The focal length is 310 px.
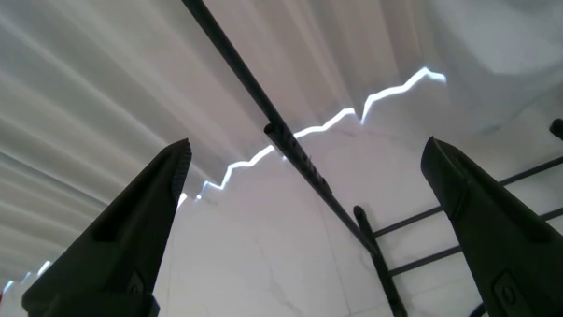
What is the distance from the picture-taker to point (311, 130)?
149.7cm

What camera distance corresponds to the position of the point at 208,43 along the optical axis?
1.061 m

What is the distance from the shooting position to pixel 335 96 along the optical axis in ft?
4.572

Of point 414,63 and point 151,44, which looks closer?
point 151,44

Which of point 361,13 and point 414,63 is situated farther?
point 414,63

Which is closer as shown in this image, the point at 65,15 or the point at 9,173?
the point at 65,15

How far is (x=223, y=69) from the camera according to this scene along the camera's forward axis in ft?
3.740

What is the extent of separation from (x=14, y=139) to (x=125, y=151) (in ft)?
1.294

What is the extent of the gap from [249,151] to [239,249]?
0.489m

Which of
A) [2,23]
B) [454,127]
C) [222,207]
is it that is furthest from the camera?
[222,207]

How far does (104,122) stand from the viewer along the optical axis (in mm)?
1210

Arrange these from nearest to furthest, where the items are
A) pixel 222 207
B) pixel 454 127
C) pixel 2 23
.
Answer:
pixel 2 23, pixel 454 127, pixel 222 207

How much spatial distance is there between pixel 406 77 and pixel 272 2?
70.3 centimetres

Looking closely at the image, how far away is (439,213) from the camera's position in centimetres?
102.6

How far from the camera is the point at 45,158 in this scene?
1268 mm

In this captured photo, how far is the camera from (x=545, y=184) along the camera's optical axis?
0.932 m

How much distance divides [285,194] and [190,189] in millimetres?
524

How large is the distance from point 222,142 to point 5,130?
83.8 centimetres

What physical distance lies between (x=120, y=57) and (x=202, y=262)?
90.6 cm

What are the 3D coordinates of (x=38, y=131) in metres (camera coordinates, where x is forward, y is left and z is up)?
(1.171, 0.946, 0.106)

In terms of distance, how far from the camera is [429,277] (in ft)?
3.098

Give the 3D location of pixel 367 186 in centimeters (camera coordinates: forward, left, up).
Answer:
(121.0, -33.9, -11.1)

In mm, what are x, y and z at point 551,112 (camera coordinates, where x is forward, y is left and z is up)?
(1043, -933, 159)
